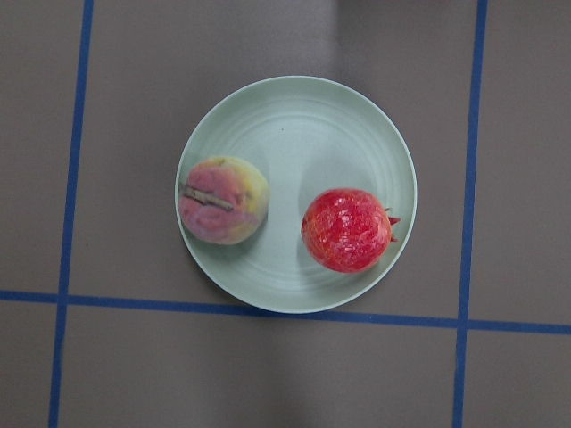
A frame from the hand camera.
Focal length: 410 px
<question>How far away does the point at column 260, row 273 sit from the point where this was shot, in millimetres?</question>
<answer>Approximately 408 mm.</answer>
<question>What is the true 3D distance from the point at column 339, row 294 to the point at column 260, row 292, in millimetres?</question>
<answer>Approximately 76 mm.</answer>
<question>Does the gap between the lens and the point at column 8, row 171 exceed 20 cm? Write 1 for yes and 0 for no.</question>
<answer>1</answer>
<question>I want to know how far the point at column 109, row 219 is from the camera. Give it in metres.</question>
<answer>It's 0.421 m away.</answer>
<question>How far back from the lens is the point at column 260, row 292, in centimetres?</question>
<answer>That's 39.7 cm.</answer>
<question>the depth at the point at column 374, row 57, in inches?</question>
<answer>Approximately 16.6 in.</answer>
